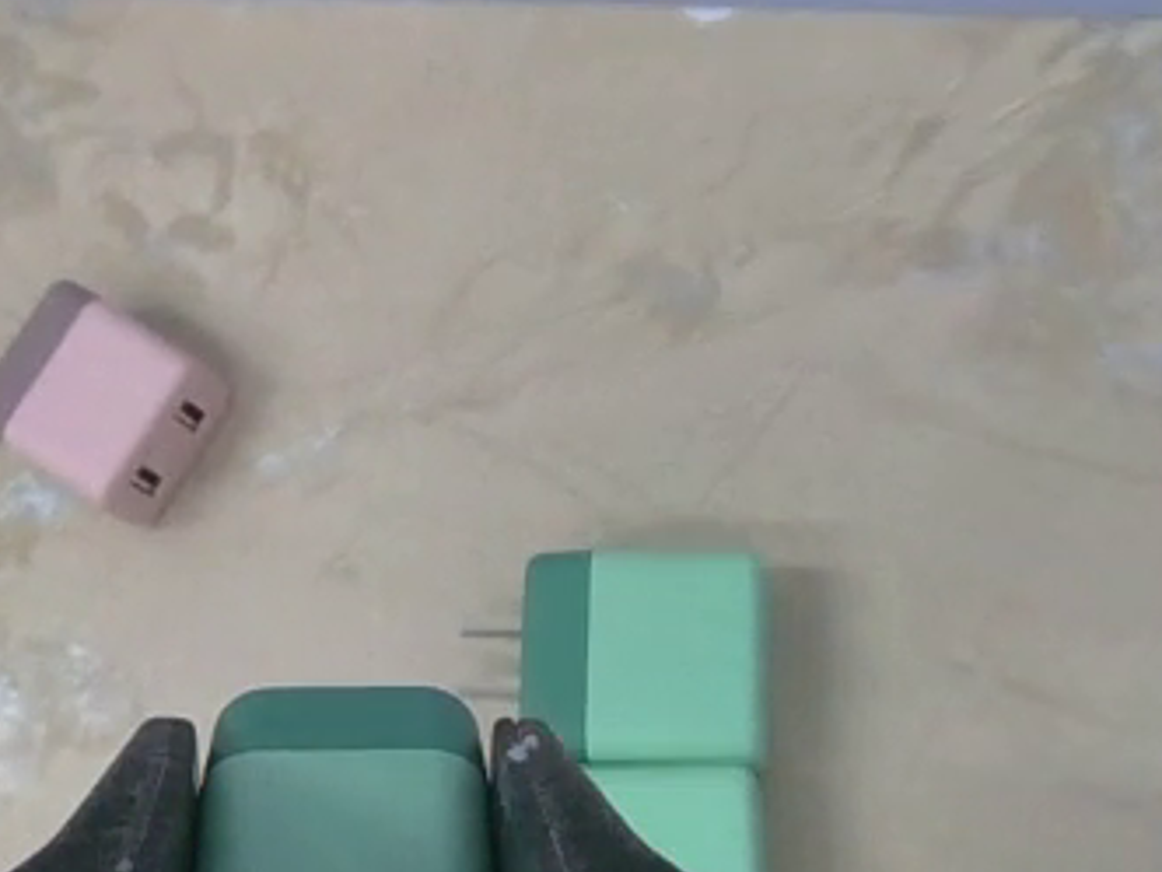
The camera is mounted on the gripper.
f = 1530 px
> Would a hand coming straight in from the right edge of the frame pass the light green plug @ column 645, row 681's horizontal position before reaching the loose pink plug @ column 103, row 400's?
yes
> If someone pokes the right side of the loose pink plug @ column 103, row 400 from the camera's perspective, does it slide farther or closer with respect to the light green plug @ column 645, row 681?
farther
